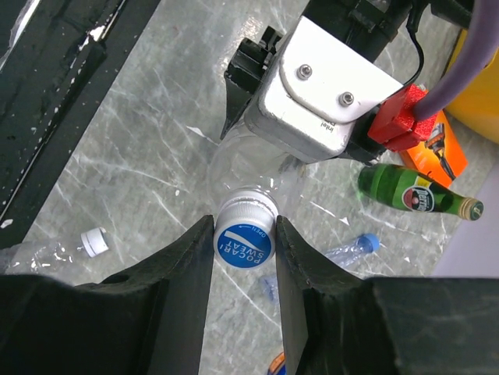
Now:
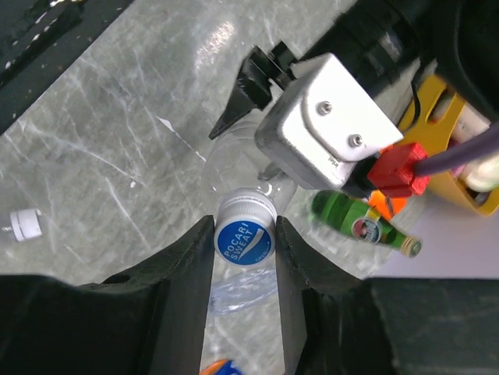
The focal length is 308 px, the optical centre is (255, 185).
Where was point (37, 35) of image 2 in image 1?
[73, 78]
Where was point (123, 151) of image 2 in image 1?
[163, 164]
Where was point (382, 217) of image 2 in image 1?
[435, 182]
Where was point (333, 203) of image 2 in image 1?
[380, 176]
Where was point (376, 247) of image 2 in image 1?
[441, 214]
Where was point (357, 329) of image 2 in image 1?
on the gripper
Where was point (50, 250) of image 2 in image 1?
[119, 261]
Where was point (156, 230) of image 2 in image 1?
hidden
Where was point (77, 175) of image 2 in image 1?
[128, 192]
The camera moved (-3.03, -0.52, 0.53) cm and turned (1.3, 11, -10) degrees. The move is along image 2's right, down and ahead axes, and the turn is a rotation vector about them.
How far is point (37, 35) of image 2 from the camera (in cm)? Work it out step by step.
In image 1: (73, 78)
Lens distortion: small
With the camera's turn undone = (73, 78) rotated by (-1.3, -11, 10) degrees = (10, 32)
Disparity in x = 10 - 37 = -27 px
Pixels from centre = 10 - 255 = -245 px
Depth = (focal length × move right - pixels from centre × move ahead) / disparity = (308 × (-3.03) - (-245) × 0.53) / (-27) = (-933.24 - (-129.85)) / (-27) = -803.39 / (-27) = 29.8 cm
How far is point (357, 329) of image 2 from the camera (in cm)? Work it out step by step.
In image 1: it moves with the camera, so can't triangulate
Estimated depth ≈ 3.8 cm
